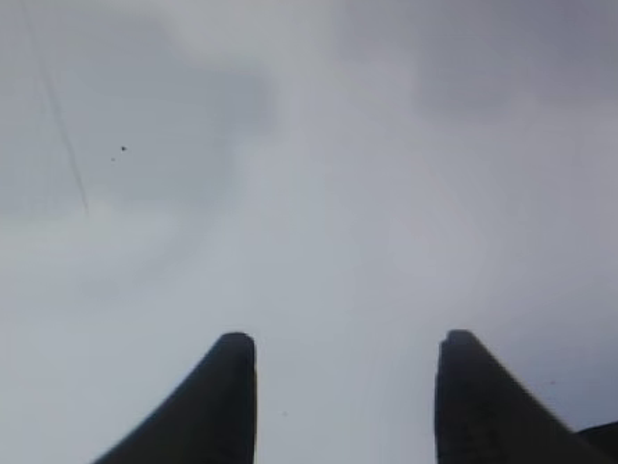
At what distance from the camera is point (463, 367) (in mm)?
104

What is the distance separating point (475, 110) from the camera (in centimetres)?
22.3

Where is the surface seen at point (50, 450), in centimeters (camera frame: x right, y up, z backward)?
(-8.6, -7.3, -23.7)

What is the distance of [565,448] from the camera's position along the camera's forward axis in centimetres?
8.2

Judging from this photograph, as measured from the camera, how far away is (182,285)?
0.229m

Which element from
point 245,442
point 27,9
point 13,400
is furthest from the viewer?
point 13,400

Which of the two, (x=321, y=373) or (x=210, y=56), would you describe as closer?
(x=210, y=56)

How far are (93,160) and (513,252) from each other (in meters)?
0.143

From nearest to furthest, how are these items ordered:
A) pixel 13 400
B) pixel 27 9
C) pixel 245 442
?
pixel 245 442 < pixel 27 9 < pixel 13 400

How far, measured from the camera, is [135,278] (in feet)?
0.745

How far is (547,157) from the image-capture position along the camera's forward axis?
22.8 centimetres

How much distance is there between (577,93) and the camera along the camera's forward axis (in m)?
0.224

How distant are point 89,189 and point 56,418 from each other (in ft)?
0.257

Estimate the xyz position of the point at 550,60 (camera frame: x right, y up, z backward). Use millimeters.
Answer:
(79, 56, -221)

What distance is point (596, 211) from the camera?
234mm

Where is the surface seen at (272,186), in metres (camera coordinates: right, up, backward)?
(-0.012, 0.015, -0.224)

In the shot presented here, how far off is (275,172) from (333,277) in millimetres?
41

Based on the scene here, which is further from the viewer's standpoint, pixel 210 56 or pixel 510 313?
pixel 510 313

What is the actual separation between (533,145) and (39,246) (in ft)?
0.540

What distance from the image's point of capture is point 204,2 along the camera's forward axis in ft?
0.683

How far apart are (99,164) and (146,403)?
0.082 metres

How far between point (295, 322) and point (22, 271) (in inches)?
3.50
